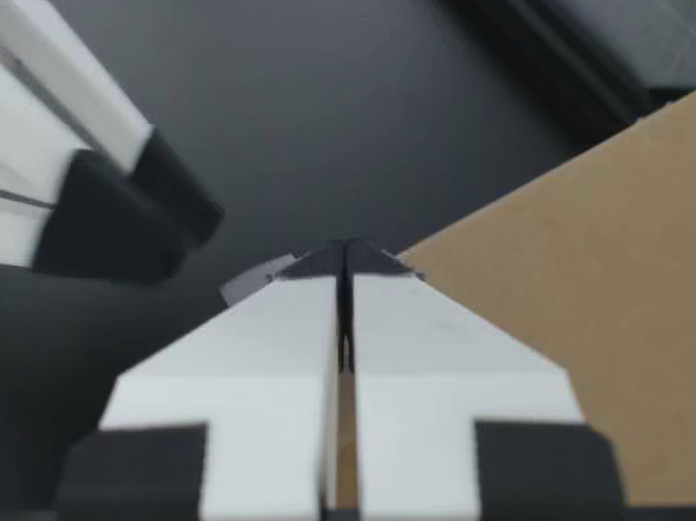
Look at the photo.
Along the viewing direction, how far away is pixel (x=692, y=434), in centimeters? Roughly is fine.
17 centimeters
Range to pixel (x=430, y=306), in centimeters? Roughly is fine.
9 centimeters
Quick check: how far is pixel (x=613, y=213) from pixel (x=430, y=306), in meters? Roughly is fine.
0.12 meters
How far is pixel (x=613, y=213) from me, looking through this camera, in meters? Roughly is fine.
0.19 meters
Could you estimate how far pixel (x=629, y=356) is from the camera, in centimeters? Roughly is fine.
18 centimeters
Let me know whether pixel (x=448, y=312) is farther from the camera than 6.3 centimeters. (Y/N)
Y
